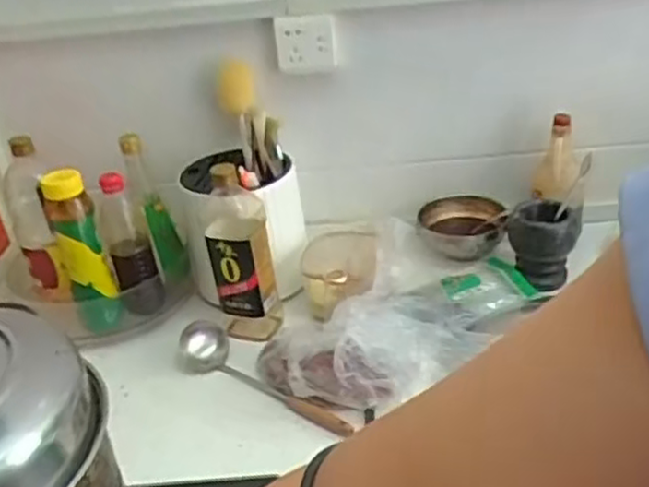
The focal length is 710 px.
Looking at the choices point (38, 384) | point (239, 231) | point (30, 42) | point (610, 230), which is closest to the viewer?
point (38, 384)

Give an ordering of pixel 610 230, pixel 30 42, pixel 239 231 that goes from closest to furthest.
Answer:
1. pixel 239 231
2. pixel 30 42
3. pixel 610 230

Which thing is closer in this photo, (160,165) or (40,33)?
(40,33)

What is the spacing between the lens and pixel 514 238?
103.3cm

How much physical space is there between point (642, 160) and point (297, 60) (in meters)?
0.610

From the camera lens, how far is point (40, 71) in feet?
3.660

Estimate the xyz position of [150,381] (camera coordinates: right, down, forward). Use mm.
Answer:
(-243, 193, 998)

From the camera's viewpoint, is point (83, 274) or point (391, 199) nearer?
point (83, 274)

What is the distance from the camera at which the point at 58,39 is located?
3.464 ft

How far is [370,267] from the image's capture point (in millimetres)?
1049

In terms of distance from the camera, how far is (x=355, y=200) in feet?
4.011

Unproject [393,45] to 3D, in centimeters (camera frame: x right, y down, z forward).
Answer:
(9.8, -28.0, 99.9)

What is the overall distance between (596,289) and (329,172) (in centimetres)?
94.7

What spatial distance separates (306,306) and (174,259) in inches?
8.60

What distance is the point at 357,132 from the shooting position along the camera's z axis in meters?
1.124

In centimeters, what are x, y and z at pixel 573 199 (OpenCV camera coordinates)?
(38.2, -6.7, 107.2)

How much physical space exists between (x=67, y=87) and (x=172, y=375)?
492mm

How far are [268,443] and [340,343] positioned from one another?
0.536 feet

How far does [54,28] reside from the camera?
104.2 centimetres

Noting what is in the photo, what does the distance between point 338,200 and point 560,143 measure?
37.6 centimetres

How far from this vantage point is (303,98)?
1.078m

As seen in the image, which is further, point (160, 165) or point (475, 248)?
point (160, 165)

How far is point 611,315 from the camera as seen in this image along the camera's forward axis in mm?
245
